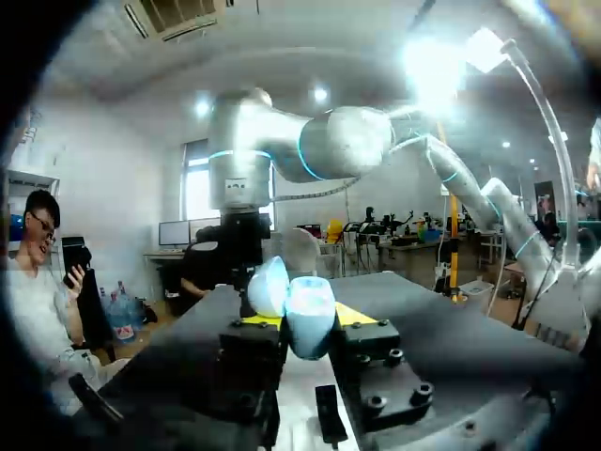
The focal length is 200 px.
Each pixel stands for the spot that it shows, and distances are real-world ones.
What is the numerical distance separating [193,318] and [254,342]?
442 millimetres

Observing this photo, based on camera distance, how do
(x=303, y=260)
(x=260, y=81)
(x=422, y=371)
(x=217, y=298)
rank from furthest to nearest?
1. (x=260, y=81)
2. (x=303, y=260)
3. (x=217, y=298)
4. (x=422, y=371)

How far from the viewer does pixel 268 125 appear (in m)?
0.236

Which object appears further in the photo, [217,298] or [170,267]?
[170,267]

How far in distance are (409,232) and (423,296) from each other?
2.450 metres

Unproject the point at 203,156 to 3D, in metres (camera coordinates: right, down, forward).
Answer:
(-1.730, -1.197, 2.736)

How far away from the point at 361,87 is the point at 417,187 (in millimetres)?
1811

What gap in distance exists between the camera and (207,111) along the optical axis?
1.996 m

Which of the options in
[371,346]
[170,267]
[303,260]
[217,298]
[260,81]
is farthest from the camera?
[170,267]

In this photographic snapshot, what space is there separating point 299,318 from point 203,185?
129.38 inches

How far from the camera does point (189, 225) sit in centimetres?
231.7

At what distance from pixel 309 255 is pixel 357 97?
2.140 meters

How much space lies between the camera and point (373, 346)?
2.77 inches

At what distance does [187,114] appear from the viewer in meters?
1.917

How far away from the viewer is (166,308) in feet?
6.222

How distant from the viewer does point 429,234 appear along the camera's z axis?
176.5 cm

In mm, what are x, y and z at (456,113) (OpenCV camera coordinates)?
(2105, -1663, 1851)

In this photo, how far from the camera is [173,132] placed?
2.194 metres

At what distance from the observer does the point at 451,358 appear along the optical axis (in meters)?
0.184

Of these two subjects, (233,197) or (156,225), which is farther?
(156,225)

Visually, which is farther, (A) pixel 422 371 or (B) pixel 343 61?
(B) pixel 343 61

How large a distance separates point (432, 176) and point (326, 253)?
2.290 m

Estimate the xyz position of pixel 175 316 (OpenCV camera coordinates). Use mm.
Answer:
(-1541, 992, 1727)
